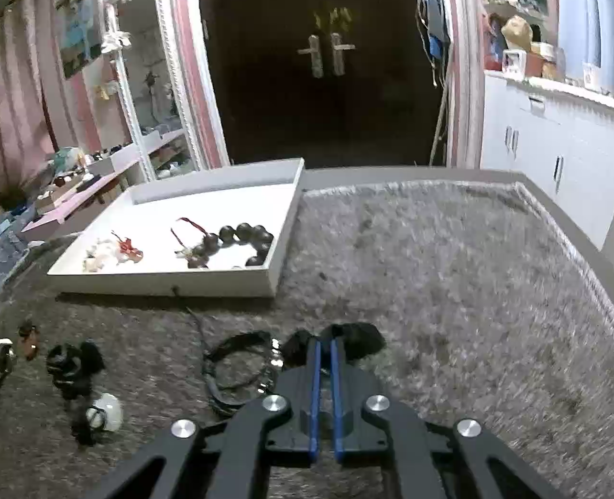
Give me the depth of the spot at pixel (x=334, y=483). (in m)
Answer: 0.120 m.
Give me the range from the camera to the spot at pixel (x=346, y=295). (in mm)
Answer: 239 mm from the camera.
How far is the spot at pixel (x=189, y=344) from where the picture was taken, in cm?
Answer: The depth is 21.7 cm.
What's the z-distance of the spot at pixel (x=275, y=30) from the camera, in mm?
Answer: It's 1394 mm away.
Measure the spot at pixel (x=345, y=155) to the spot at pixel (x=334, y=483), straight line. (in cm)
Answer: Around 187.6 cm, point to point.
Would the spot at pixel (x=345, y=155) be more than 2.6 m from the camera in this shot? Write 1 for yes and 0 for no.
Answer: 0
